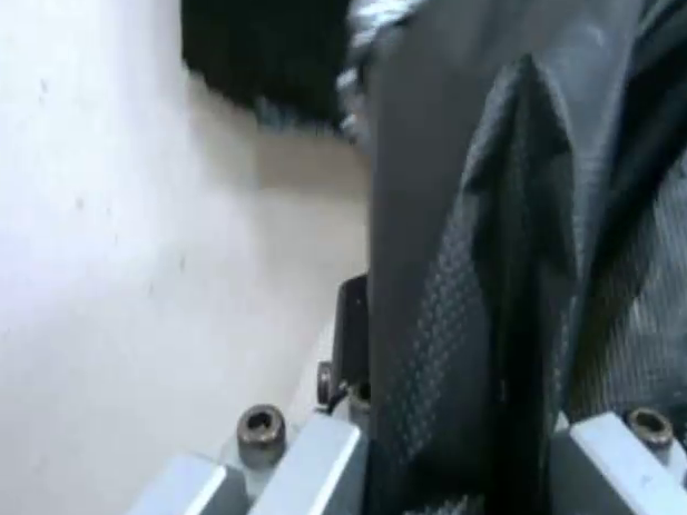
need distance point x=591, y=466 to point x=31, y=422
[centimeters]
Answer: My estimate is 52.5 centimeters.
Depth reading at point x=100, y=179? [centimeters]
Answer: About 43.4 centimeters from the camera.
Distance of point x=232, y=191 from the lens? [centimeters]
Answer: Roughly 46.4 centimeters.
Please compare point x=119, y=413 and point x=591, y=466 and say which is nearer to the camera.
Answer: I'd say point x=591, y=466.
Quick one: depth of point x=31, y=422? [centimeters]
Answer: It's roughly 49.2 centimeters from the lens.
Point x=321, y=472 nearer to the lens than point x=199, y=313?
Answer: Yep.
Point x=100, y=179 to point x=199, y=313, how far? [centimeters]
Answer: Estimated: 12.0 centimeters.
